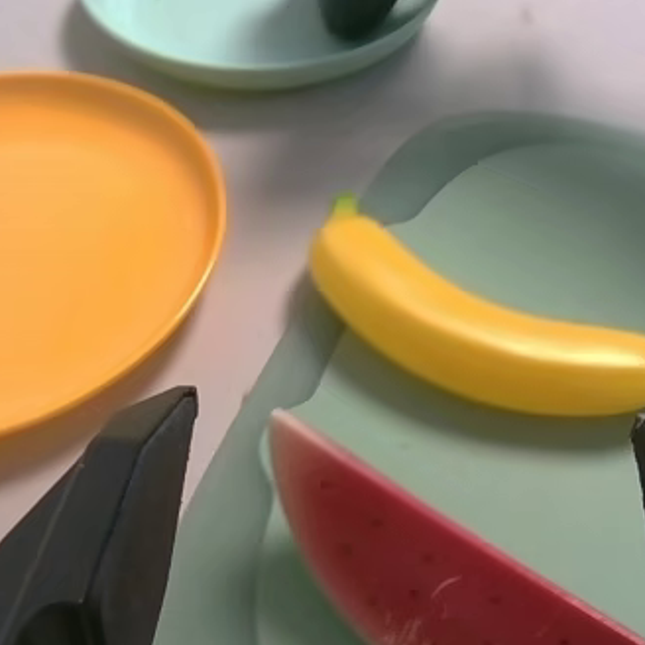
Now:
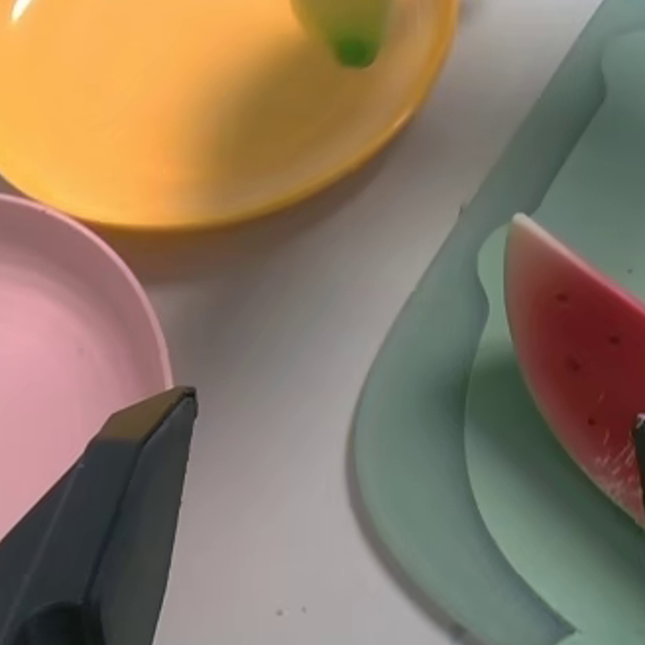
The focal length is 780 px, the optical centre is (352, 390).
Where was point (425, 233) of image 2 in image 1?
[208, 425]
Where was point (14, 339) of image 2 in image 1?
out of view
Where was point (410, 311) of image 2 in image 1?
[196, 506]
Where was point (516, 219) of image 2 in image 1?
[274, 414]
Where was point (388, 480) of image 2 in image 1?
out of view
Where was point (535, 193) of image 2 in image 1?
[310, 379]
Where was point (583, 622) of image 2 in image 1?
out of view
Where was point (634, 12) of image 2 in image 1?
[383, 213]
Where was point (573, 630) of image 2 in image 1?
out of view
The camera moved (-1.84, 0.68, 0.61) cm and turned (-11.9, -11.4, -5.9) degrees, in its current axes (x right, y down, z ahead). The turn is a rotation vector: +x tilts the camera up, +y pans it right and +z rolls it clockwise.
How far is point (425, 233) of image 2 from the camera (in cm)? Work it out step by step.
Match in image 1: (208, 425)
Lens distortion: small
With the camera's turn undone = (208, 425) rotated by (11.9, 11.4, 5.9) degrees = (370, 255)
Shift in x = 370 - 425 = -55 px
Pixels from centre = 370 - 352 = 18 px
Depth = (focal length * move right - pixels from centre * move ahead) / shift = (780 * (-1.84) - 18 * 0.61) / (-55) = (-1435.2 - 10.98) / (-55) = -1446.18 / (-55) = 26.3 cm
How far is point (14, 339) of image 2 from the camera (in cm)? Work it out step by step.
Match in image 1: out of view, so can't triangulate
Depth by eye: about 27.1 cm
